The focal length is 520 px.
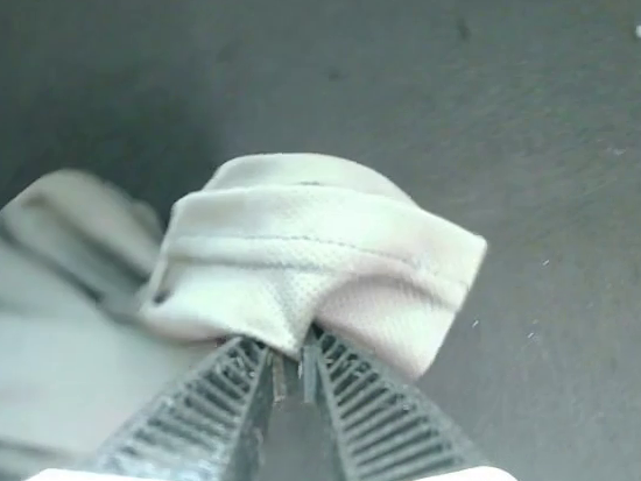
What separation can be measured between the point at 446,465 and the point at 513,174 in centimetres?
24.0

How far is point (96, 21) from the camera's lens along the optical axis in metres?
0.285

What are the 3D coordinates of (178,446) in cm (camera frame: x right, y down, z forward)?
(-2.4, 3.5, 8.8)

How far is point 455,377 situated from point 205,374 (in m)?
0.214

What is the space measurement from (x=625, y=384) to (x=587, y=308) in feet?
0.161

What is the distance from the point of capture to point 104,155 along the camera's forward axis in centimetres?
28.3

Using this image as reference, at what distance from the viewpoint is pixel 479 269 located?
0.293 m

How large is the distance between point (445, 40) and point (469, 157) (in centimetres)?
6.7

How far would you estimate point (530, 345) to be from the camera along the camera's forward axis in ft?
0.960

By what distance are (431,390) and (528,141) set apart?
150mm

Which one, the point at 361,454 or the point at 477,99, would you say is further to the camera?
the point at 477,99

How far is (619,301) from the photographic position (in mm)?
296

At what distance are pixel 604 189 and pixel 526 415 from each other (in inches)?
5.32

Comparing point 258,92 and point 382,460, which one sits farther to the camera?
point 258,92

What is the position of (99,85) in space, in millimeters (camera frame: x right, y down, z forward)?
(-117, -82, 284)

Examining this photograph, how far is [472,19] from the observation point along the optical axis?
29.6 centimetres

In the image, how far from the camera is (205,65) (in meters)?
0.288

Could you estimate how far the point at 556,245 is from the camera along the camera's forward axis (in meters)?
0.295

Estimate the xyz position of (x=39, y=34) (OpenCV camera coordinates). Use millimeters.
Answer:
(-148, -109, 283)

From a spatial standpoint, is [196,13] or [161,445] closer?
[161,445]

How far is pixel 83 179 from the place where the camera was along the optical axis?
0.900 ft
